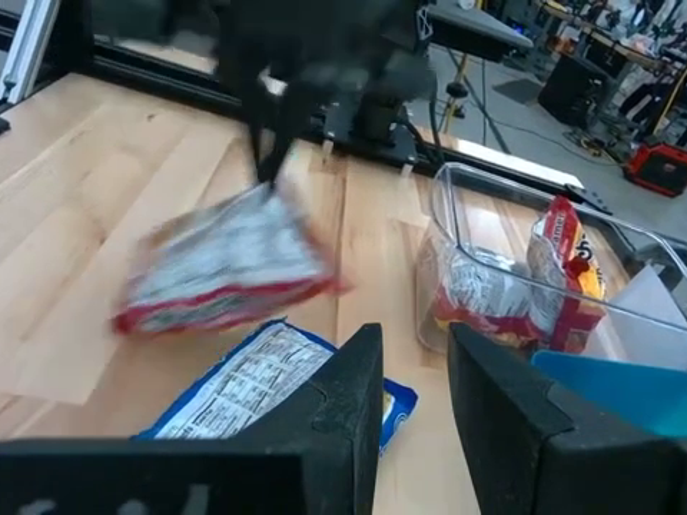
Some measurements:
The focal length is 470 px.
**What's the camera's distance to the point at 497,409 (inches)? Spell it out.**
Three inches.

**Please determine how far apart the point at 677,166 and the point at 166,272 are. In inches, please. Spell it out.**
One hundred sixty-nine inches.

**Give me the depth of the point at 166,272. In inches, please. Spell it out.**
Eleven inches.

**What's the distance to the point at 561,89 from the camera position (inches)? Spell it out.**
One hundred seventy-one inches.

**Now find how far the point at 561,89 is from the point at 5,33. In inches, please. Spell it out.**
One hundred eighty-seven inches.

